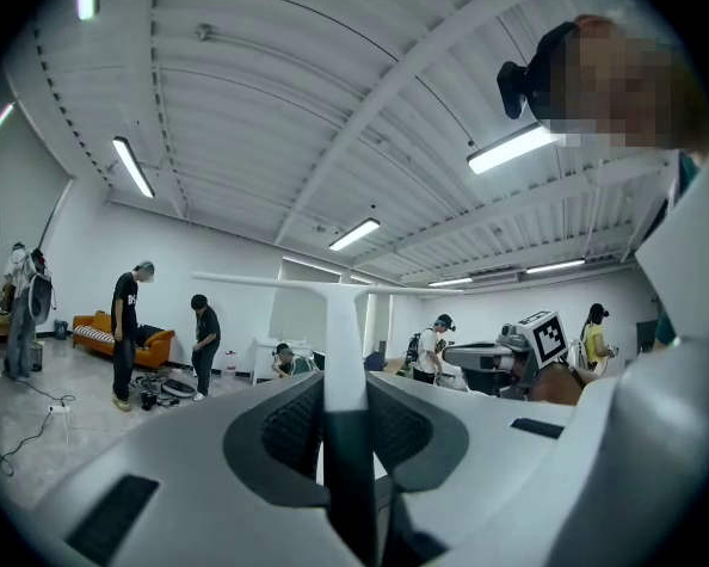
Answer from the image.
Prompt: Looking at this photo, what's the depth of pixel 256,152? Use a full sentence.
Response: In camera coordinates, pixel 256,152 has a depth of 1.53 meters.

Prompt: Please determine how far apart pixel 207,291 and pixel 346,209 are. Use a full sentence.
Response: The distance from pixel 207,291 to pixel 346,209 is 2.88 meters.

Prompt: Now find how far pixel 511,295 is from pixel 413,221. Use a full sentence.
Response: Taking depth into account, pixel 413,221 and pixel 511,295 are 3.36 meters apart.

Prompt: What's the z-distance of pixel 511,295 from the camera? Use a full sentence.
Response: Seen from the camera, pixel 511,295 lies at a depth of 3.65 meters.

Prompt: Assess if pixel 271,214 is at a larger distance from the camera than pixel 367,158.
Response: Yes

Prompt: distance camera pixel 346,209
Use a full sentence.
Response: The distance between the lens and pixel 346,209 is 2.52 meters.

Prompt: I need to know if pixel 207,291 is closer than 1.7 meters to the camera.
Response: No

